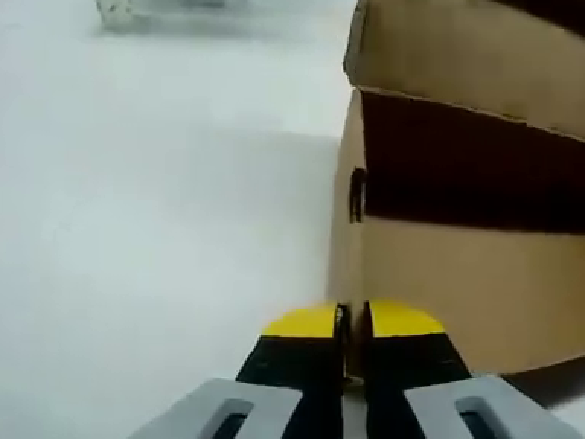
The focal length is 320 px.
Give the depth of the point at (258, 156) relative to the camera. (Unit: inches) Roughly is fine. About 10 inches
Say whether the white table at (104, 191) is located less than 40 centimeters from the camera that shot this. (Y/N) Y
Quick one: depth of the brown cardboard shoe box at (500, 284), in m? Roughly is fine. About 0.19 meters
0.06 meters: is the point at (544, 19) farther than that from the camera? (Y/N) Y
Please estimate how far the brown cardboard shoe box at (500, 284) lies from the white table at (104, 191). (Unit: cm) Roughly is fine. About 31 centimeters
